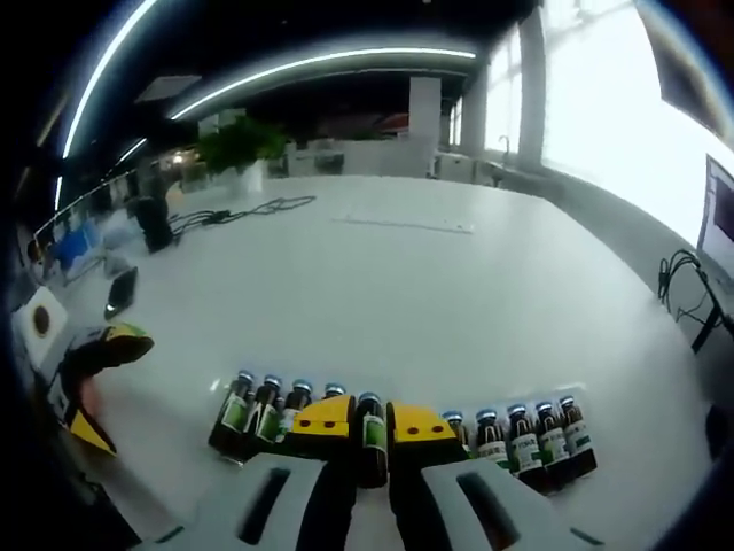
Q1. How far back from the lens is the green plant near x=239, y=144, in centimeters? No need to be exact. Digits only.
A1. 63

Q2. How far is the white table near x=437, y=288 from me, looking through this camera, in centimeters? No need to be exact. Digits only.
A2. 29

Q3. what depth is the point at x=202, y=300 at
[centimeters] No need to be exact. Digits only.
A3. 26

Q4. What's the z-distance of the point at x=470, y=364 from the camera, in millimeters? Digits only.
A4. 193

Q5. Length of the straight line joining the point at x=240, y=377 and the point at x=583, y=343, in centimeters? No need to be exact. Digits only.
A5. 34

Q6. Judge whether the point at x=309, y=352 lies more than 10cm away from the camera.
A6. Yep.

